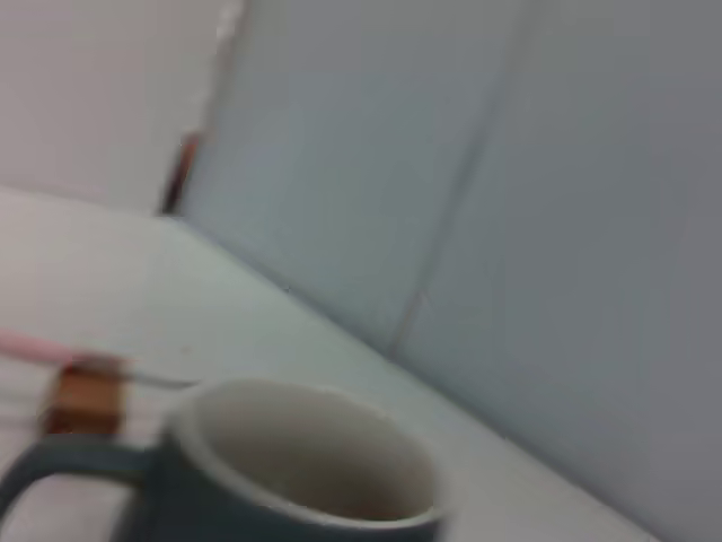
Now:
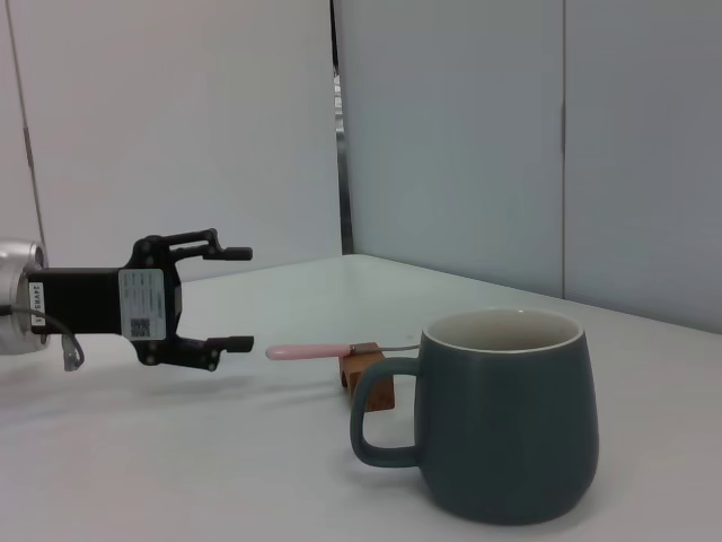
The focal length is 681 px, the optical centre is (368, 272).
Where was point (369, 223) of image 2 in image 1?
[203, 186]
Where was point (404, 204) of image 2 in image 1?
[252, 181]
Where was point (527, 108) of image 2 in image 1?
[433, 123]
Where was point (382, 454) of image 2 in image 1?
out of view
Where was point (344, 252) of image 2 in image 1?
[164, 210]
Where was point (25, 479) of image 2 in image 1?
out of view
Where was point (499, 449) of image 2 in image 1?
out of view
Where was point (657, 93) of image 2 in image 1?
[588, 161]
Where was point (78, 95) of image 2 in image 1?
out of view
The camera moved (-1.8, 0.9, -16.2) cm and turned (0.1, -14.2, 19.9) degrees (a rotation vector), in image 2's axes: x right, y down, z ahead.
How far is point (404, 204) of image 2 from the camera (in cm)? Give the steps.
Same point in image 1: (252, 181)
Lens distortion: small
Without the rotation = (252, 181) rotated by (-0.1, 14.2, -19.9) degrees = (395, 199)
Disparity in x = 395 - 404 = -9 px, too small to triangulate
Depth ≈ 92.9 cm
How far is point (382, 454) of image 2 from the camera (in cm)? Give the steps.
Same point in image 1: out of view, so can't triangulate
Depth ≈ 35.1 cm
